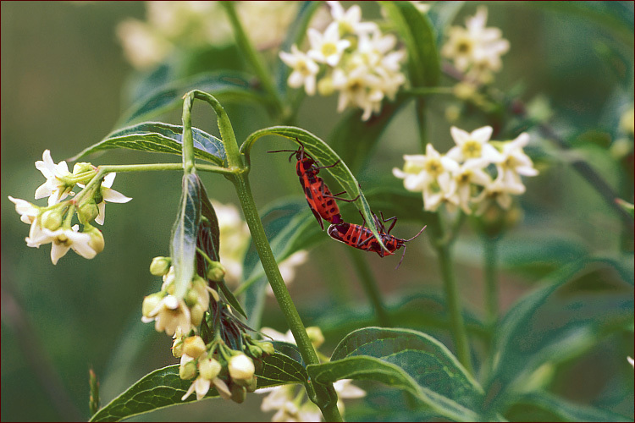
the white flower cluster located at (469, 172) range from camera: 127 mm
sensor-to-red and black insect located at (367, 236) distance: 112 mm
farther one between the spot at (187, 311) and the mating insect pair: the mating insect pair
